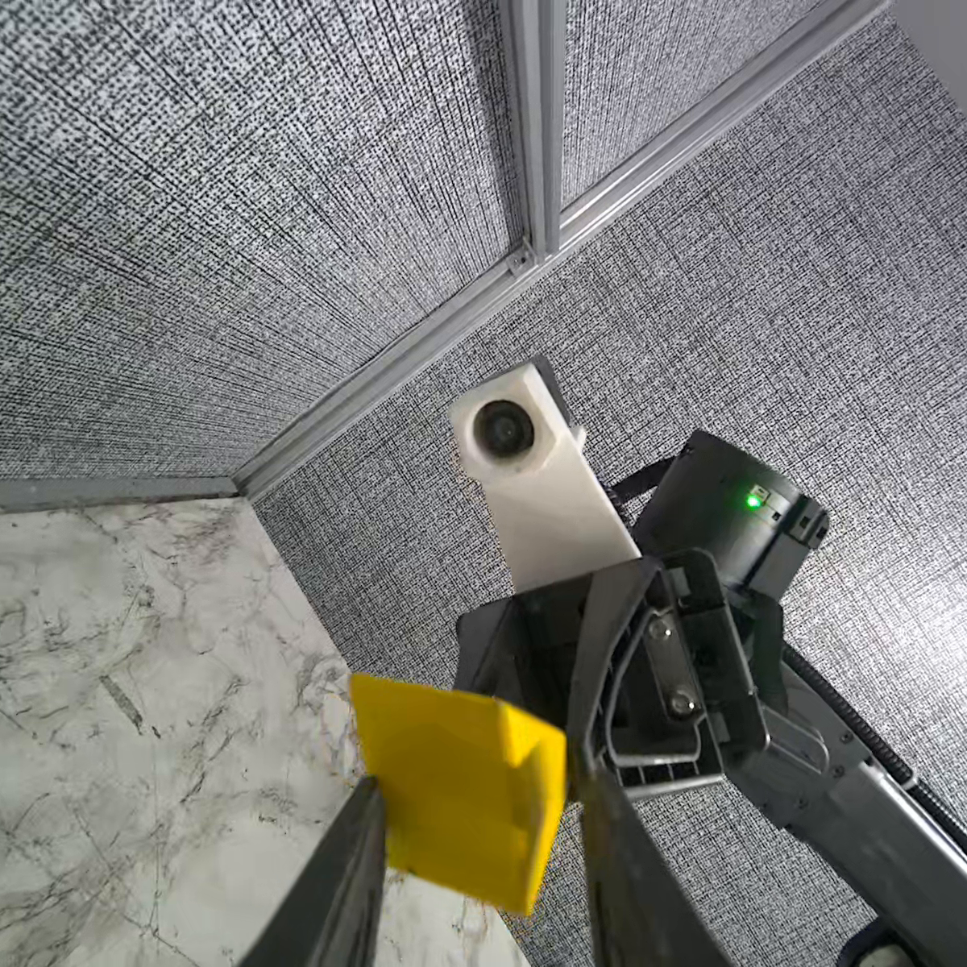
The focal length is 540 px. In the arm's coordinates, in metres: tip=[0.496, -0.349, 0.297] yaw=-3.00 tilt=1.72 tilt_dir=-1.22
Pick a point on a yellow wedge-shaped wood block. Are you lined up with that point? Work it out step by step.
Yellow wedge-shaped wood block: pixel (468, 763)
Spot straight below the gripper: (477, 810)
Offset right in the picture ≈ -0.012 m
Offset up in the picture ≈ -0.006 m, ignoring height (the point only appears above the landing spot because of the viewpoint)
Picture right, in the arm's axes = (cos(yaw), sin(yaw)) = (cos(-3.00), sin(-3.00)) = (-0.990, -0.141)
Picture up, in the arm's axes = (-sin(yaw), cos(yaw)) = (0.141, -0.990)
Move = offset right × picture right + offset up × picture up = -0.012 × (-0.990, -0.141) + (-0.006) × (0.141, -0.990) = (0.011, 0.008) m
Goal = tip + move = (0.496, -0.349) + (0.011, 0.008) = (0.507, -0.341) m
Distance to move = √(0.011² + 0.008²) = 0.014 m
Lined up (within 0.02 m)? 0.014 < 0.02, so yes
